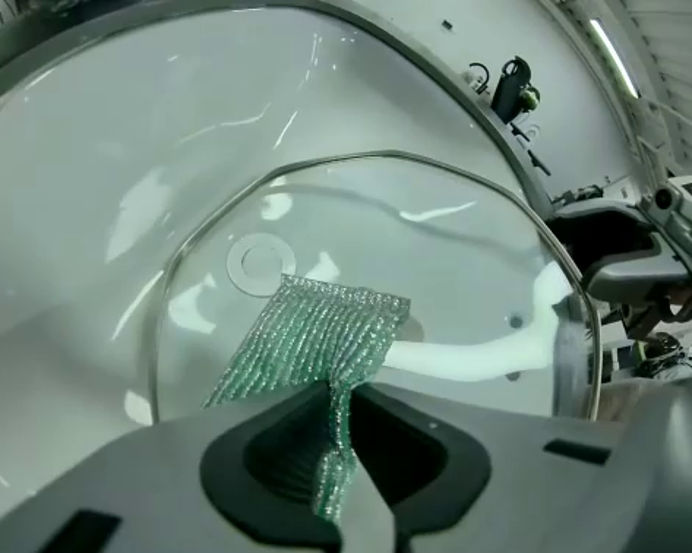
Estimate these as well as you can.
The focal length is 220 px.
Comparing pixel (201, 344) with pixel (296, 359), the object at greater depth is pixel (201, 344).
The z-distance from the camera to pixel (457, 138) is 216 millimetres.
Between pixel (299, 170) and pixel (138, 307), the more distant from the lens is pixel (299, 170).
